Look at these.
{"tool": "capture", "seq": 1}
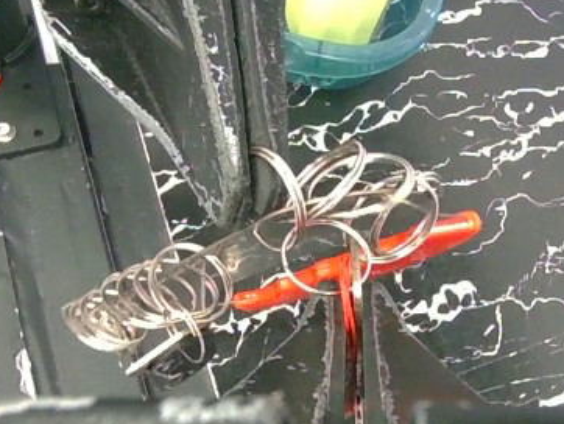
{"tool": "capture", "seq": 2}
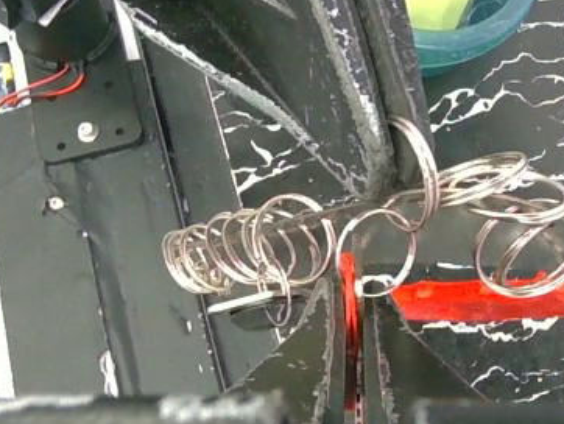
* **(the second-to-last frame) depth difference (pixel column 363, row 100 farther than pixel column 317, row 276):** 37.7 cm
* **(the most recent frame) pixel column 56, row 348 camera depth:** 40.0 cm
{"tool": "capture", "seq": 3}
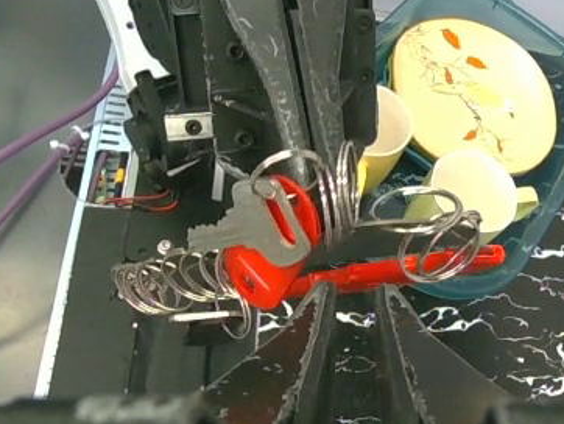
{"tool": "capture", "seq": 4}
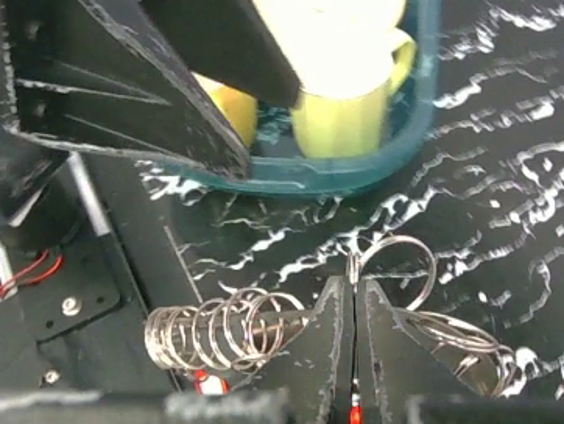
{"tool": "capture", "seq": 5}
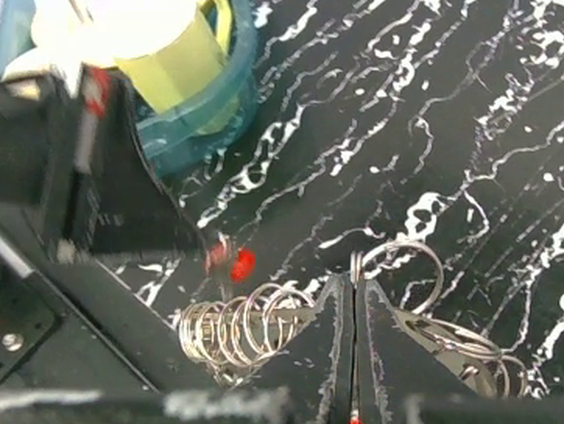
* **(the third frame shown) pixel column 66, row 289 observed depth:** 54.2 cm
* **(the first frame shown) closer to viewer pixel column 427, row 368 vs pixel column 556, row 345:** Pixel column 427, row 368
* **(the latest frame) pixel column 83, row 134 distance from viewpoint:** 30.2 cm
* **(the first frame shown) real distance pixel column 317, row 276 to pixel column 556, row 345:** 37.9 cm
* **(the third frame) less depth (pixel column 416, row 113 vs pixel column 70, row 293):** Pixel column 70, row 293
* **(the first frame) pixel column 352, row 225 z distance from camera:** 13.1 cm
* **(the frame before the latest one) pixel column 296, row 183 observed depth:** 45.6 cm
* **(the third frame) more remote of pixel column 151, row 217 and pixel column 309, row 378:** Pixel column 151, row 217
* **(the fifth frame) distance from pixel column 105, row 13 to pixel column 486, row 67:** 33.4 cm
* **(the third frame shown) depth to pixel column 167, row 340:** 53.5 cm
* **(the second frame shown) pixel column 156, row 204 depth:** 43.3 cm
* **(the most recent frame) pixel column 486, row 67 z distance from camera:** 50.9 cm
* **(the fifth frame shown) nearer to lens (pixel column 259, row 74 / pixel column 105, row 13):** Pixel column 105, row 13
